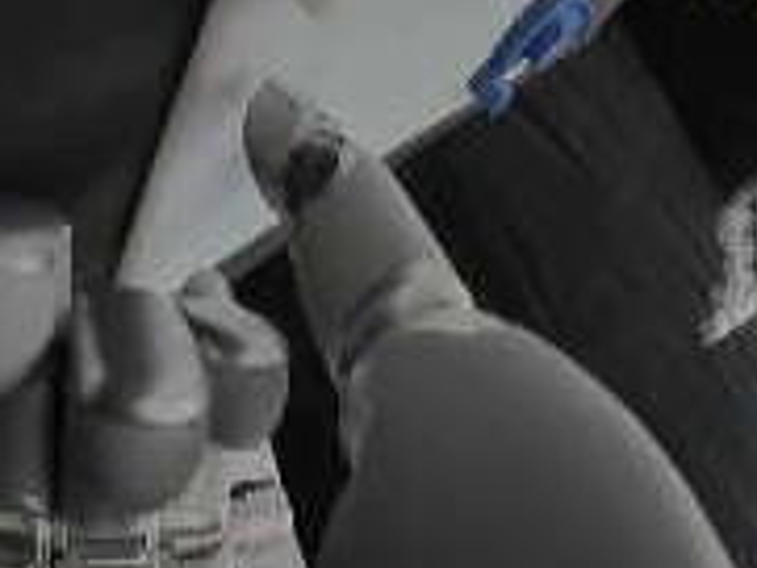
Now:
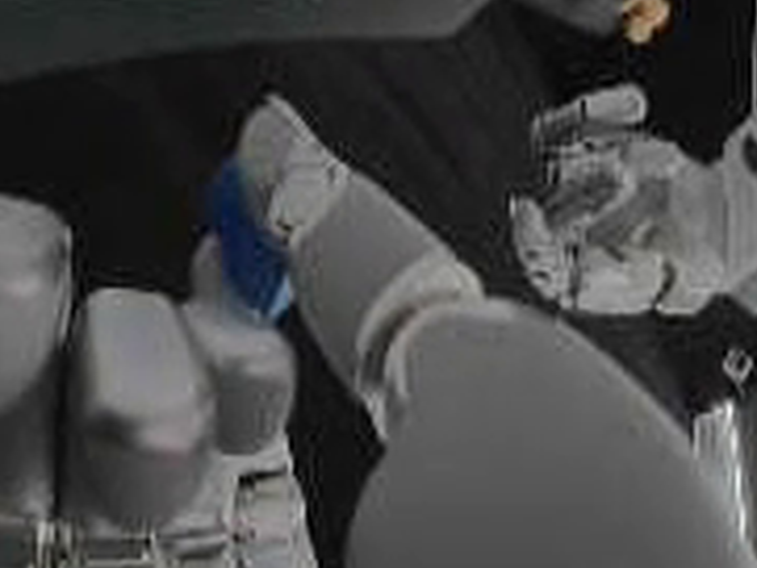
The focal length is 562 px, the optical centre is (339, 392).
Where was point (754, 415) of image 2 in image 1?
out of view
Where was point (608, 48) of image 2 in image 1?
out of view
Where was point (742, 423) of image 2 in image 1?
out of view
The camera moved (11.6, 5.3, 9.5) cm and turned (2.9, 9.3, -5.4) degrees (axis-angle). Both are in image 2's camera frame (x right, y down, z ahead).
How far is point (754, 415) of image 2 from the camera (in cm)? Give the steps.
Same point in image 1: out of view, so can't triangulate
Depth ~ 238.2 cm
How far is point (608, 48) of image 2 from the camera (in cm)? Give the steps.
Same point in image 1: out of view, so can't triangulate
Depth ~ 228.6 cm
